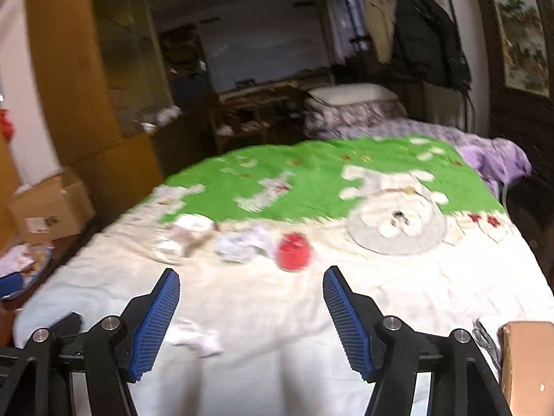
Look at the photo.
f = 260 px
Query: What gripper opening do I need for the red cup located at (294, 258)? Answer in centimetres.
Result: 4.7cm, roughly.
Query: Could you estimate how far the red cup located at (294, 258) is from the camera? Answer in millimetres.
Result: About 330mm.
